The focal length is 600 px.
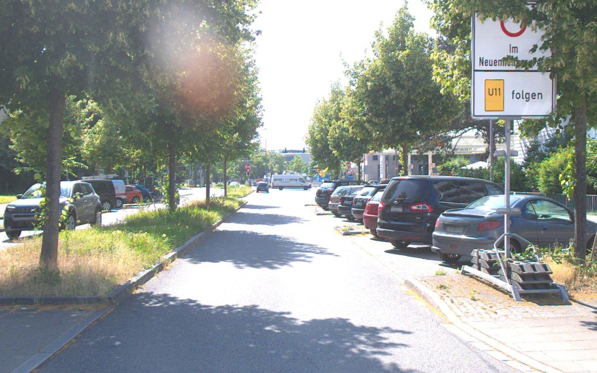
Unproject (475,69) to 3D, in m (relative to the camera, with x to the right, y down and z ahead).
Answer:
(2.54, -1.60, 8.54)

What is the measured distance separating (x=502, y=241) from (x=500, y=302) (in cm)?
352

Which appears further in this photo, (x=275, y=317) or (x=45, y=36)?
(x=45, y=36)

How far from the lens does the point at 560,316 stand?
6582mm

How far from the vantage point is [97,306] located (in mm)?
6977

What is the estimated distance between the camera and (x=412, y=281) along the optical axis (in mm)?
8931

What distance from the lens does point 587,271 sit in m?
8.30

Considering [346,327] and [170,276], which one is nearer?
[346,327]

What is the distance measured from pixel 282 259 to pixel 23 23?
19.9 ft

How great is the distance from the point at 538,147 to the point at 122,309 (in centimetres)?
3382

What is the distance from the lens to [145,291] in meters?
7.99

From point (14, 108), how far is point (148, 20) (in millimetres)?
2452

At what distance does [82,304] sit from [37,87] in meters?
2.88

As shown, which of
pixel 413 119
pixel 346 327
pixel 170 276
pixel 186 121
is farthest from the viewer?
pixel 413 119

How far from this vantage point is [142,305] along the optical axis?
7.08m

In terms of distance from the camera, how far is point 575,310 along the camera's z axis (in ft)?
22.6

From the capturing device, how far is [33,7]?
688cm

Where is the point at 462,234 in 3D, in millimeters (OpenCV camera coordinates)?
(3033, 852, 10972)

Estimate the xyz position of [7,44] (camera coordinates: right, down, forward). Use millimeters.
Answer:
(-3886, -1805, 7998)

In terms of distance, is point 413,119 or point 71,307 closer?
point 71,307

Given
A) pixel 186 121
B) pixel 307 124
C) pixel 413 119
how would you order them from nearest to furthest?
pixel 186 121 < pixel 413 119 < pixel 307 124

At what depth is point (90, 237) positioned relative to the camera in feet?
37.3

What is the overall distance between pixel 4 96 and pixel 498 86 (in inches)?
275
